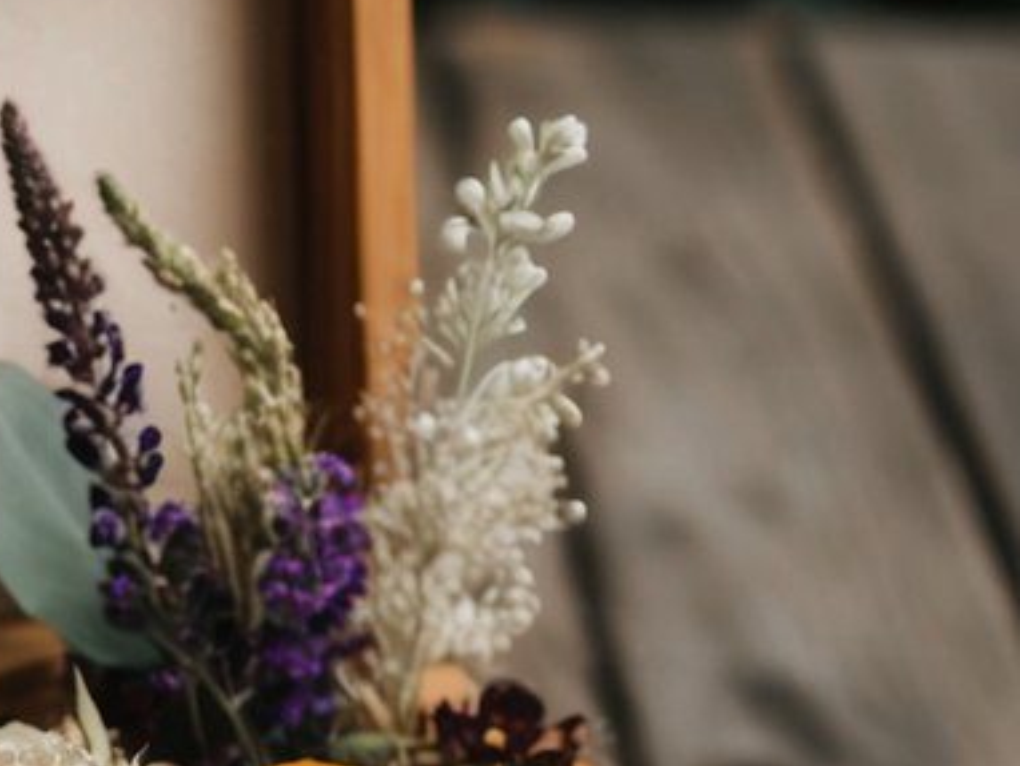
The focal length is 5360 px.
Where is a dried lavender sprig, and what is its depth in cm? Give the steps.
Pixel: (116, 444)
Opposite edges: (6, 105), (252, 761)
Apparent size = √((252 - 6)² + (761 - 105)²) = 701 px
Actual size ≈ 14.9 cm
Depth = focal length · actual size / apparent size = 5360 · 14.9 / 701 = 113.9 cm
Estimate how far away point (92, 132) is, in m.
1.179
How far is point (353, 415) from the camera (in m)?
1.196
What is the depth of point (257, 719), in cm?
114.0
